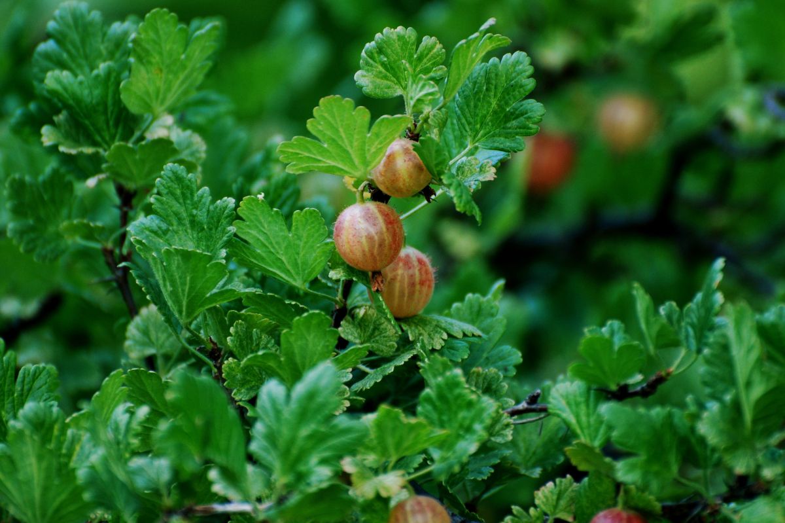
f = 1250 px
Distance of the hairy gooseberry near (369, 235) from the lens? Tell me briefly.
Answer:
Around 28.3cm.
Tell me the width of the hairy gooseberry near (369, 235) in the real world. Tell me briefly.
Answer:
roughly 1.6cm
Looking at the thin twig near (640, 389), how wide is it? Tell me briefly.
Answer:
Around 0.3cm, I'd say.
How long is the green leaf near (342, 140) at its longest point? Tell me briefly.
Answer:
Around 3.0cm, longest side.
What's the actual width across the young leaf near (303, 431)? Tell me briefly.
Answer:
It measures about 2.8cm.
